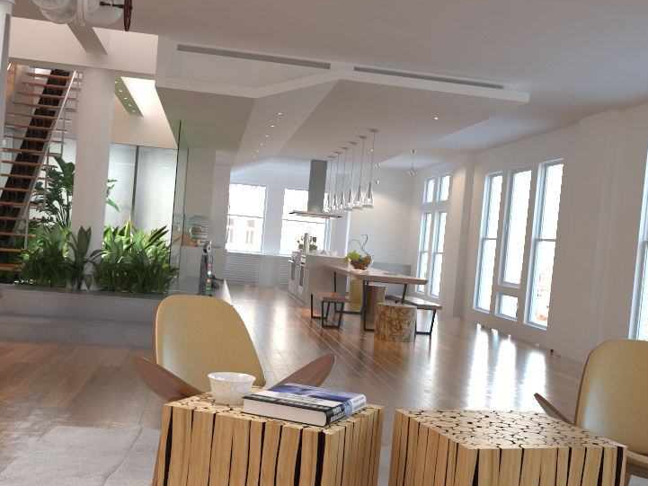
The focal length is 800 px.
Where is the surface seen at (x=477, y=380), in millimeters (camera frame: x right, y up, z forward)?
(1299, -1162, 6659)

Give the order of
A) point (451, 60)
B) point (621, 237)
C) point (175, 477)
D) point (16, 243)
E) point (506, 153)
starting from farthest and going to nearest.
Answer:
1. point (506, 153)
2. point (16, 243)
3. point (621, 237)
4. point (451, 60)
5. point (175, 477)

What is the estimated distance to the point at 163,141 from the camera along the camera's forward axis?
12343mm

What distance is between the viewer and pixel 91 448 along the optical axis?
3646 millimetres

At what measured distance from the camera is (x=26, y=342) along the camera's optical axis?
6.68 m

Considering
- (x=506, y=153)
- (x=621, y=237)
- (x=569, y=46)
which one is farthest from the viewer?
(x=506, y=153)

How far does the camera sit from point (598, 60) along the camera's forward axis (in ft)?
21.2

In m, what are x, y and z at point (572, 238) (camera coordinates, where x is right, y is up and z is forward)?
(2.82, 0.05, 9.00)

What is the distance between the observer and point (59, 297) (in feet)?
24.3

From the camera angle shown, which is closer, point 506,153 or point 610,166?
point 610,166

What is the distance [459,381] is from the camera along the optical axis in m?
6.53

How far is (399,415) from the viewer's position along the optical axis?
8.48 feet

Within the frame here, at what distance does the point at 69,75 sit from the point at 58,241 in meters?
4.23

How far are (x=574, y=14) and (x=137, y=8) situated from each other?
3.23 meters

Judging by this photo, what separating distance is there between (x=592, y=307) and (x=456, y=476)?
21.9 ft

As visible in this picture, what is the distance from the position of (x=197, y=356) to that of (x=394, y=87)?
4.33 meters

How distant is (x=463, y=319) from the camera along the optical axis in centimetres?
1283

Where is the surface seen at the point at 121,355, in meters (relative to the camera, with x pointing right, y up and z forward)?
(-1.63, -0.91, 6.43)

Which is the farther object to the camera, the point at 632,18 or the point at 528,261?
the point at 528,261

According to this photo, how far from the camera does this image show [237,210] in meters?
17.2

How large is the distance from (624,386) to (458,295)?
31.9ft

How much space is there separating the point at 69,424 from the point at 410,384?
289 cm

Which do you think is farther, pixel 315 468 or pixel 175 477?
pixel 175 477
